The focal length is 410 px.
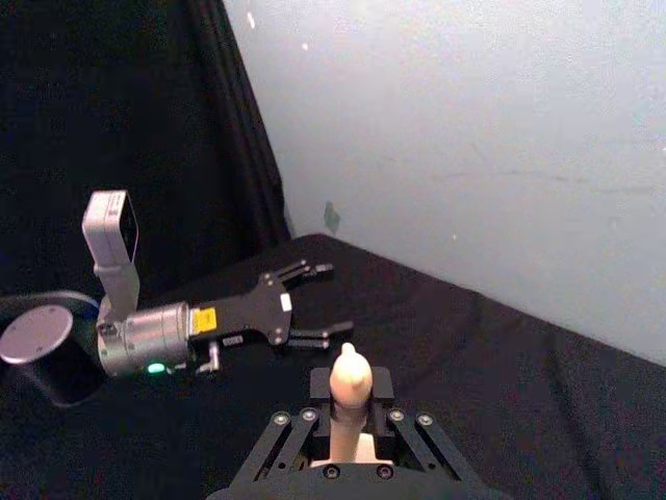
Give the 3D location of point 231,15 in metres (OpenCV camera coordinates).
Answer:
(-0.209, -0.497, 0.859)

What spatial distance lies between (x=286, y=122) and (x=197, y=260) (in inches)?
15.40

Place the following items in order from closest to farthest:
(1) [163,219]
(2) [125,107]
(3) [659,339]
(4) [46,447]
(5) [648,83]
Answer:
(5) [648,83], (3) [659,339], (4) [46,447], (2) [125,107], (1) [163,219]

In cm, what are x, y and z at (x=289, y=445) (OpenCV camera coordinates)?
(-1.2, 5.7, 11.9)

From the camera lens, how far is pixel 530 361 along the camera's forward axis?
428mm

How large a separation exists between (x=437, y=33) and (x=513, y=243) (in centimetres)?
25.9

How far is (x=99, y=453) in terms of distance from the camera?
432mm

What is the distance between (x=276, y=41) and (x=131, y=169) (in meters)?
0.400

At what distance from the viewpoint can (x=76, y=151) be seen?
80.2 centimetres

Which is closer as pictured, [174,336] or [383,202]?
[174,336]

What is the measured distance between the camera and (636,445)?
12.82 inches

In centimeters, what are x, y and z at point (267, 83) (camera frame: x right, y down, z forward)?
(-13.0, -34.7, 85.1)

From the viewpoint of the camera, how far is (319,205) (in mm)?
873

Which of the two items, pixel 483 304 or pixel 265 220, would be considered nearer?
pixel 483 304

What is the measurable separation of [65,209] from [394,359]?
724 millimetres

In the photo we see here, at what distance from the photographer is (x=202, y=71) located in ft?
2.926

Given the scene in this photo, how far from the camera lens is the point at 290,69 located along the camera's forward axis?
0.755 m

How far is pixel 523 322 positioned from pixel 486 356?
7.6 centimetres

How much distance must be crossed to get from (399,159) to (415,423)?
1.699ft

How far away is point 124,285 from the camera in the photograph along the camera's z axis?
309mm

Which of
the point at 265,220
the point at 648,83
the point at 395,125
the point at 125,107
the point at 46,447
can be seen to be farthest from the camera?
the point at 265,220

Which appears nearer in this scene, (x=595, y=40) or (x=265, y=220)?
(x=595, y=40)

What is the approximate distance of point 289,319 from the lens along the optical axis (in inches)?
14.77
